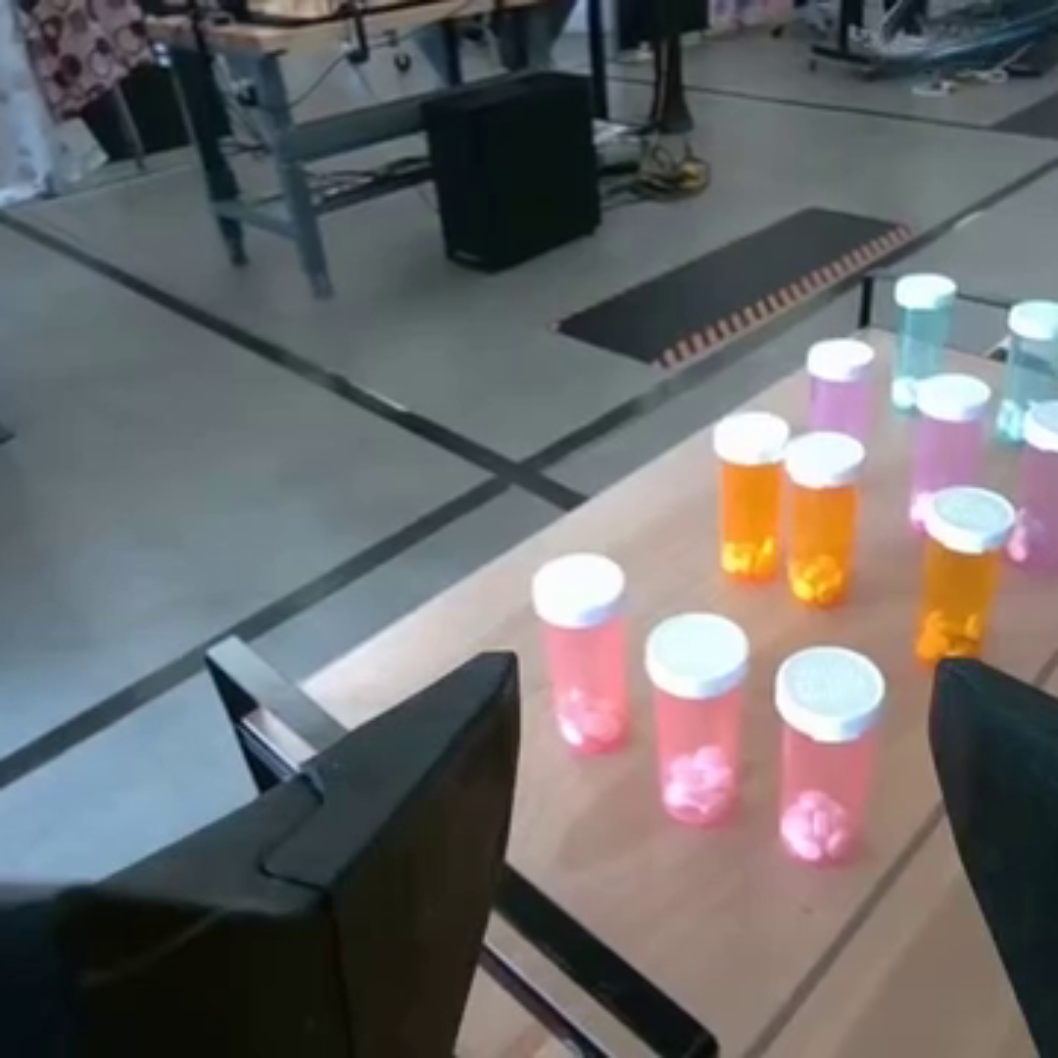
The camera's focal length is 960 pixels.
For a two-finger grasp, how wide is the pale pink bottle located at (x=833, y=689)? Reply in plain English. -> A grasp on the pale pink bottle located at (x=833, y=689) requires a jaw opening of about 2.2 cm.
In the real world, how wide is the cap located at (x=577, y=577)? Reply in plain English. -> The physical width of the cap located at (x=577, y=577) comes out to 2.5 cm.
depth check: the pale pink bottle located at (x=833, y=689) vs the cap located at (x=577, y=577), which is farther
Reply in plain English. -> From the camera's viewpoint, the farther of the pale pink bottle located at (x=833, y=689) and the cap located at (x=577, y=577) is the cap.
